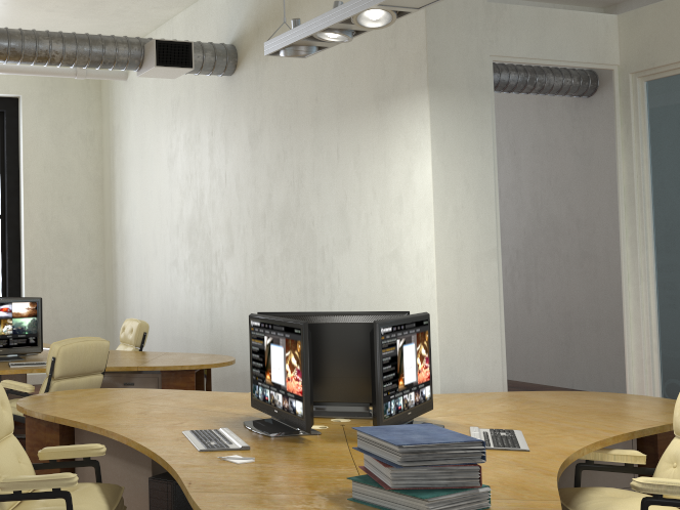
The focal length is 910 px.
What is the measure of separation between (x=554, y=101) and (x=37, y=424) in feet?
28.4

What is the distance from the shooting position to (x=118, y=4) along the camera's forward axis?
9.58 metres

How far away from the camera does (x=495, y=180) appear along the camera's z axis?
22.8 ft

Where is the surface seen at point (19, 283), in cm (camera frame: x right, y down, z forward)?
(-430, 41, 1186)

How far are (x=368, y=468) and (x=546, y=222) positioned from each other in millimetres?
9271

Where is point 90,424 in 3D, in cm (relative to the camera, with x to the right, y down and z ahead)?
(-127, 89, 460)

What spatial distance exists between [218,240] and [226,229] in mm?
212

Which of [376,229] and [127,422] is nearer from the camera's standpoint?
[127,422]

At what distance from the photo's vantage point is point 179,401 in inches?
214

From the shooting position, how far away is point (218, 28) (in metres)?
9.29

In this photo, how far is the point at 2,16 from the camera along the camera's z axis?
964 centimetres

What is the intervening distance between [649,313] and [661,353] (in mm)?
299

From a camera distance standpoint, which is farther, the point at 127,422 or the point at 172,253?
the point at 172,253

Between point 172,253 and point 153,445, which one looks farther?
point 172,253

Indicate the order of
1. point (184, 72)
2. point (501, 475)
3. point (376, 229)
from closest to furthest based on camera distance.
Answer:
point (501, 475) → point (376, 229) → point (184, 72)

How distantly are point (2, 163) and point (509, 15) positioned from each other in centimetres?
754

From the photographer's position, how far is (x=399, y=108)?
689 centimetres

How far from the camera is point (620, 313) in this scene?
449 inches

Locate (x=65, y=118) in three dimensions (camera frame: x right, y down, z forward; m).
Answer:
(-3.73, -1.89, 12.08)

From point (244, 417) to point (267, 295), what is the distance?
365 centimetres

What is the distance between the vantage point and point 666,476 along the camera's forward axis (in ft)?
14.8

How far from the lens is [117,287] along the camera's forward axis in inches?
470

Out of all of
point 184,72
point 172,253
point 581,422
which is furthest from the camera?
point 172,253
